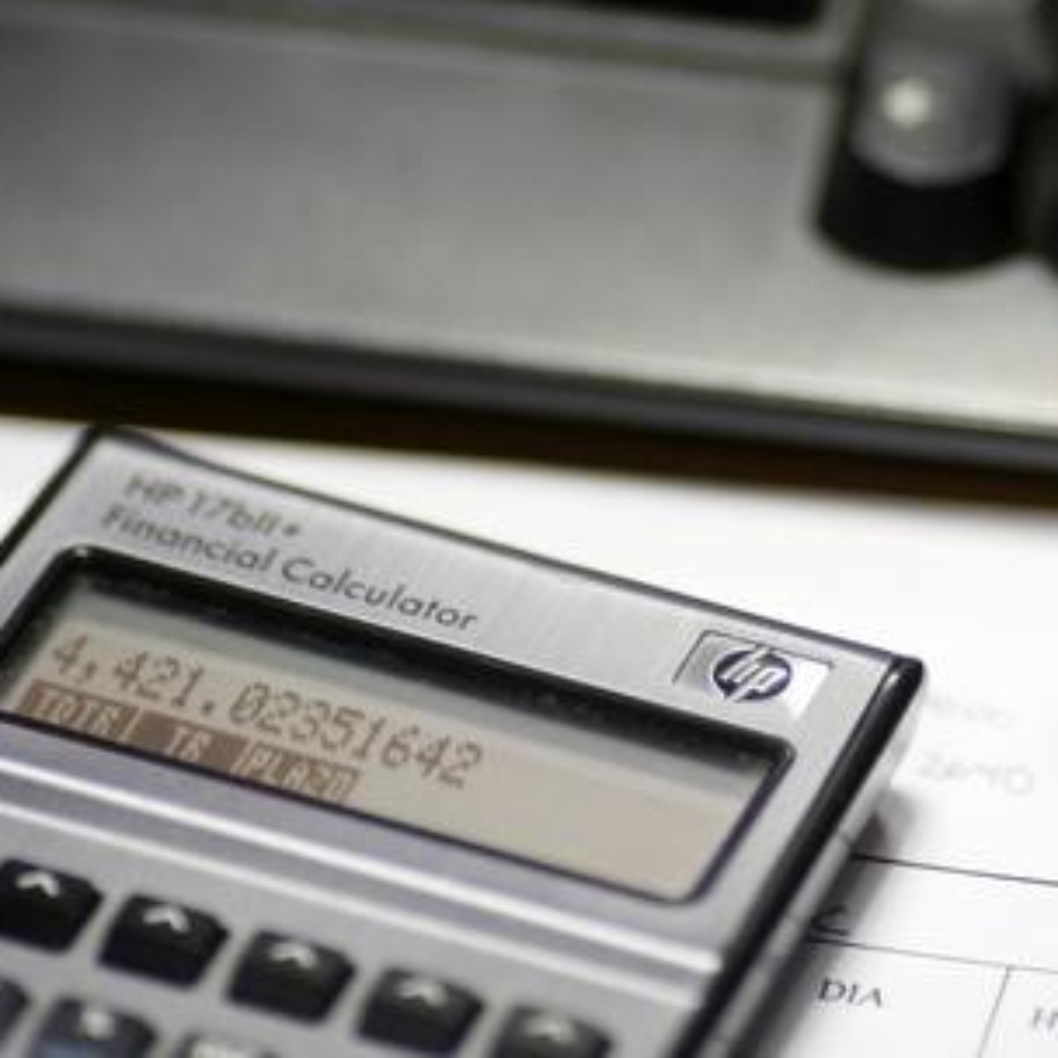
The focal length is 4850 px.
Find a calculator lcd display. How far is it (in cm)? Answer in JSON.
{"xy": [381, 732], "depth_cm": 36.7}
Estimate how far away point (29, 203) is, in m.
0.394
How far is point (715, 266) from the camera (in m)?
0.390
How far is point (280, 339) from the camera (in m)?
0.387
